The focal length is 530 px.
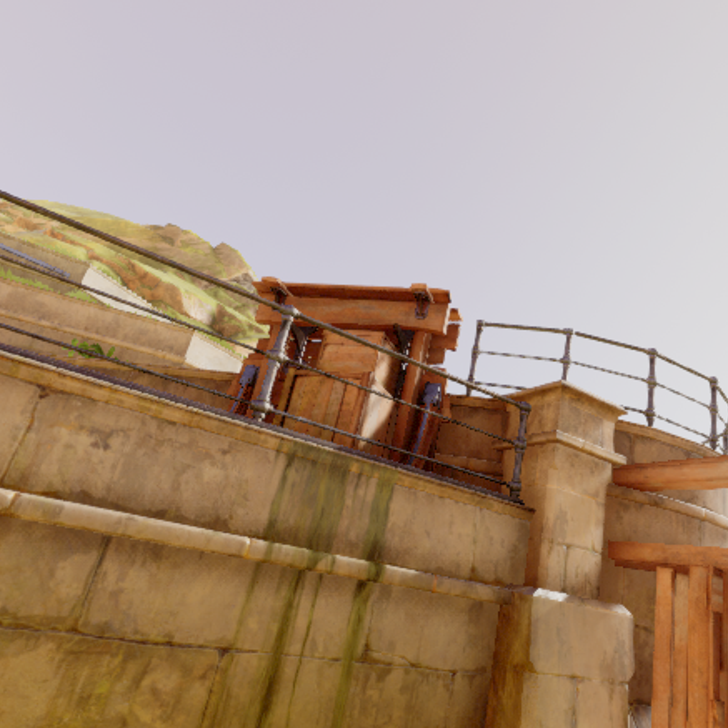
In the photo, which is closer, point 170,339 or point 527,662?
point 527,662

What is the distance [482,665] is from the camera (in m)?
3.79

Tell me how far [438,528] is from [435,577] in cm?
36

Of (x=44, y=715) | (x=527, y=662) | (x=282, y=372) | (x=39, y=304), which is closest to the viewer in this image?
(x=44, y=715)

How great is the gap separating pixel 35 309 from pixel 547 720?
9.34 metres

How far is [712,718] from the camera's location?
3.39m

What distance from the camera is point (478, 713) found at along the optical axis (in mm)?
3689

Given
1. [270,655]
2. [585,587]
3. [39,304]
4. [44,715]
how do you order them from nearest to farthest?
[44,715] → [270,655] → [585,587] → [39,304]

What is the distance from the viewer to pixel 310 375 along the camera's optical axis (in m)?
4.95

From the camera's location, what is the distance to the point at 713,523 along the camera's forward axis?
5.07 m

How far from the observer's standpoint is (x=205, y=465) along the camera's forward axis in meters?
3.33

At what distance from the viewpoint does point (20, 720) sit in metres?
2.71

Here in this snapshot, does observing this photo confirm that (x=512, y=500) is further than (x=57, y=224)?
No

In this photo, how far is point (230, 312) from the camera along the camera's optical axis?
20.8 m

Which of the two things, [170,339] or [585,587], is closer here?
[585,587]

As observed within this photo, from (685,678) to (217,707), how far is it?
3.32 metres

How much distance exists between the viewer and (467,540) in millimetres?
3973

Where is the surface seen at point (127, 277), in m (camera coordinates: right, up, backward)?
(-8.16, 2.99, -20.00)

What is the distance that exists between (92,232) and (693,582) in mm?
4906

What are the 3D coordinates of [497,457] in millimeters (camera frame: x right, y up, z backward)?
(1351, -942, -5173)

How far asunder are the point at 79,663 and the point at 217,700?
2.46 feet

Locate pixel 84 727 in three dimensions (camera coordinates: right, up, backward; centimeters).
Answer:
(-138, -183, -280)

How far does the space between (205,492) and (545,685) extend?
2.65 metres
